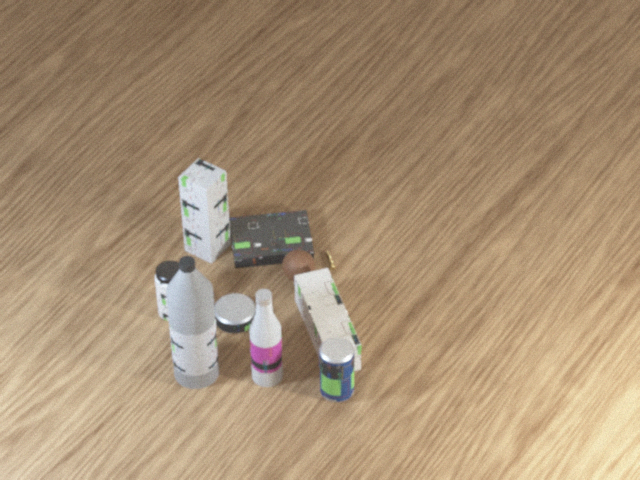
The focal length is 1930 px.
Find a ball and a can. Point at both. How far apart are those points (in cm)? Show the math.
Ball: pixel (297, 264), depth ≈ 390.4 cm
Can: pixel (336, 369), depth ≈ 365.1 cm
Difference across the image ≈ 21.0 cm
Depth difference = 390.4 − 365.1 = 25.3 cm
Distance = √(difference across the image² + depth difference²) = √(21.0² + 25.3²) = 32.9 cm
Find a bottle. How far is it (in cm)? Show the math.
Location: (192, 326)
Edges: (169, 324), (214, 320)
Span in pixels = √((214 − 169)² + (324 − 320)²) = 45 px
Physical span ≈ 8.5 cm
Distance from the camera = focal length × physical span / span in pixels = 1930 × 8.5 / 45 = 364.6 cm
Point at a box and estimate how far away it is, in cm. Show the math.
Location: (269, 237)
Edges: (232, 243), (310, 235)
Span in pixels = √((310 − 232)² + (243 − 235)²) = 78 px
Physical span ≈ 16.4 cm
Distance from the camera = focal length × physical span / span in pixels = 1930 × 16.4 / 78 = 405.8 cm
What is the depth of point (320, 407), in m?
3.716
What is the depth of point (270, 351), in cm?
368.2
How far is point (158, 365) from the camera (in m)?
3.796
